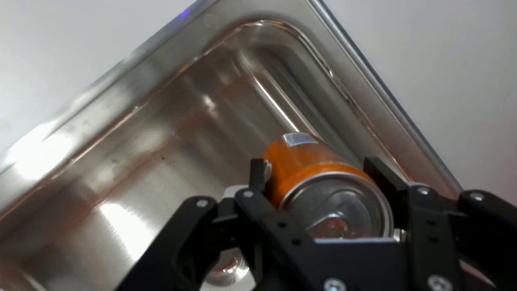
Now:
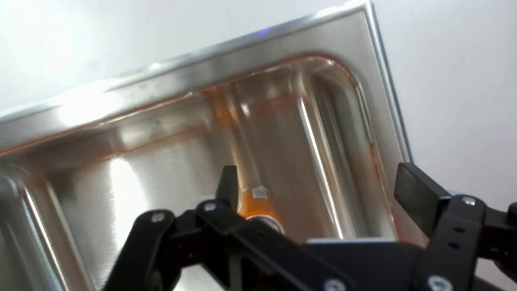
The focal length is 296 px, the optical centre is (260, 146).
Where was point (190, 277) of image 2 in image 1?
out of view
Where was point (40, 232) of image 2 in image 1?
out of view
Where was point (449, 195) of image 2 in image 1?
on the gripper
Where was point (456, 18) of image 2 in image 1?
out of view
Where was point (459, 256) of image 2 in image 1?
on the gripper
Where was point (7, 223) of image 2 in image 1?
out of view
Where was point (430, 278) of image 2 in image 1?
on the gripper
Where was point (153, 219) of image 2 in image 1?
on the gripper
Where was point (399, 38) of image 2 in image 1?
out of view
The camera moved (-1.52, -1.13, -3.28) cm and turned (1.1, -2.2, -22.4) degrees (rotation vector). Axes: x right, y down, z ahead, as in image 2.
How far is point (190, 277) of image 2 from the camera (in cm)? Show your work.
In image 1: out of view, so can't triangulate
Depth ≈ 37.4 cm
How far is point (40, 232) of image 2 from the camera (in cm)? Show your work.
In image 1: out of view, so can't triangulate
Depth ≈ 33.5 cm
